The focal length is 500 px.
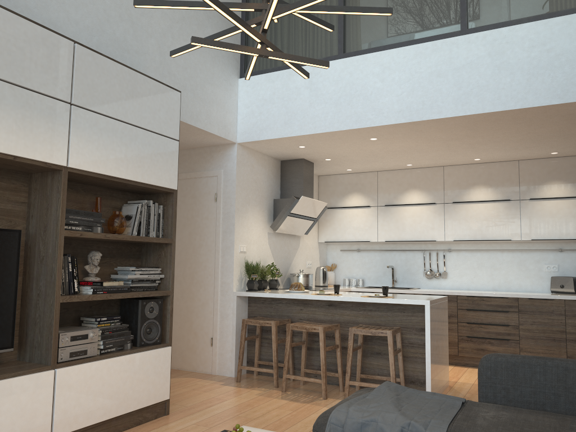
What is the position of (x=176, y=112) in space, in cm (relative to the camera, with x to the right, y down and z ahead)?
(-87, -81, 390)

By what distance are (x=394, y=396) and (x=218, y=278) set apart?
295 cm

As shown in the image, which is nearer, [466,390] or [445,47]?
[445,47]

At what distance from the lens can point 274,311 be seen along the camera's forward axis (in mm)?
5108

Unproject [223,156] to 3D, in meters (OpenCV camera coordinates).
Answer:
(-0.69, -0.63, 5.32)

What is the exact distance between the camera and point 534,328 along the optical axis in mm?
5402

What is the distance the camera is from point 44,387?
281 cm

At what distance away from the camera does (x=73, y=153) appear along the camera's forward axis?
9.96ft

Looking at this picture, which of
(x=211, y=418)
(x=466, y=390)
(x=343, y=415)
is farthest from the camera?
(x=466, y=390)

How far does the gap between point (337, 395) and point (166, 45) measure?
3.39m

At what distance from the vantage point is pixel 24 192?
10.2ft

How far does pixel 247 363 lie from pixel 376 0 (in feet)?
12.5

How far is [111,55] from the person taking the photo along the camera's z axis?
3.77m

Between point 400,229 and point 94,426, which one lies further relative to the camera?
point 400,229

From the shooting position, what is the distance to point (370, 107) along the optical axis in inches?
181

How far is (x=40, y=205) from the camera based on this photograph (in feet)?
10.0

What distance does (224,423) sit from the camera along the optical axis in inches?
140

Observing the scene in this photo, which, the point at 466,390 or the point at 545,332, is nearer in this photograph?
the point at 466,390

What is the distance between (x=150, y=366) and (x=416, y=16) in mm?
3719

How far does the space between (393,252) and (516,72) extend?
3.26 meters

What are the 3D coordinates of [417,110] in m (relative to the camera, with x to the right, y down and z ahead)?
(1.13, -0.93, 4.38)

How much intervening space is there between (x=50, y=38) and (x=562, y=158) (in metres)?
5.29

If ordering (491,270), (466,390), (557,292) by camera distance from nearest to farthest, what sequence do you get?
(466,390), (557,292), (491,270)
